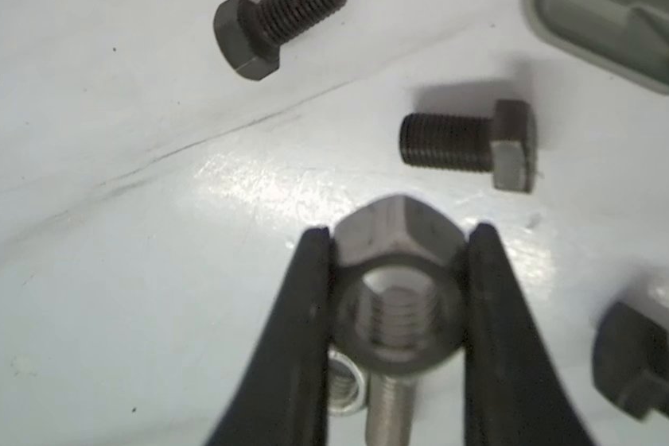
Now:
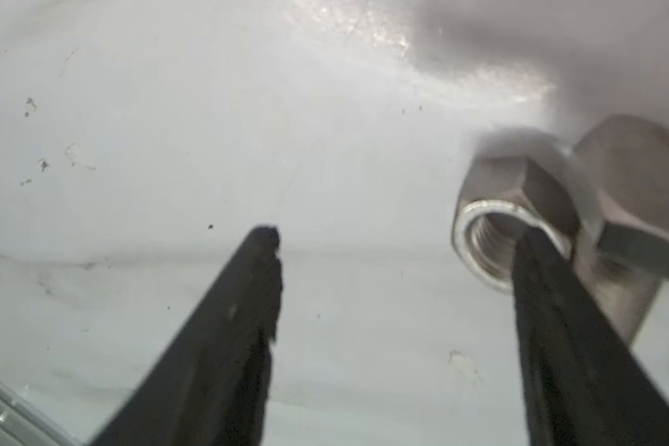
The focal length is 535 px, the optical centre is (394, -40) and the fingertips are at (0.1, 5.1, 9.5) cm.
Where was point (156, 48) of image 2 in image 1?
[102, 267]
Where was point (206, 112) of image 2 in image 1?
[137, 313]
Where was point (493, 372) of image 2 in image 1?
out of view
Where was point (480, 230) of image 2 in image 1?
[331, 371]
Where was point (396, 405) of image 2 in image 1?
out of view
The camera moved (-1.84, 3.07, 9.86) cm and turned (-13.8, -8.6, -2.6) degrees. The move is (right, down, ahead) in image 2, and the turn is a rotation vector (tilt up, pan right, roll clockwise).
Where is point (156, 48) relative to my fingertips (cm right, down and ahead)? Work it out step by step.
In image 1: (102, 267)
Lens distortion: small
With the camera's turn undone = (102, 267) rotated by (13.8, 8.6, 2.6) degrees = (212, 91)
Disparity in x = 212 - 156 = 56 px
Pixels from centre = 212 - 394 = -182 px
Depth = (focal length · move right - pixels from centre · move ahead) / disparity = (535 · (-1.84) - (-182) · 9.86) / 56 = (-984.4 - (-1794.52)) / 56 = 810.12 / 56 = 14.5 cm
Right of the camera ≈ -6.4 cm
Down from the camera ≈ 2.2 cm
From the fingertips = (right, down, depth) - fingertips = (-6.4, 2.2, 14.5) - (0.1, 5.1, 9.5) = (-6.5, -2.9, 5.0) cm
Between the fingers? no
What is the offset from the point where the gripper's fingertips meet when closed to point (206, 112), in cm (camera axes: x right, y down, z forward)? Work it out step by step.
In image 1: (137, 313)
Lens distortion: small
With the camera's turn undone = (137, 313) rotated by (13.8, 8.6, 2.6) degrees = (241, 129)
Disparity in x = 241 - 206 = 35 px
Pixels from centre = 241 - 394 = -153 px
Depth = (focal length · move right - pixels from centre · move ahead) / disparity = (535 · (-1.84) - (-153) · 9.86) / 35 = (-984.4 - (-1508.58)) / 35 = 524.18 / 35 = 15.0 cm
Right of the camera ≈ -5.3 cm
Down from the camera ≈ 4.0 cm
From the fingertips = (right, down, depth) - fingertips = (-5.3, 4.0, 15.0) - (0.1, 5.1, 9.5) = (-5.4, -1.1, 5.5) cm
Between the fingers? no
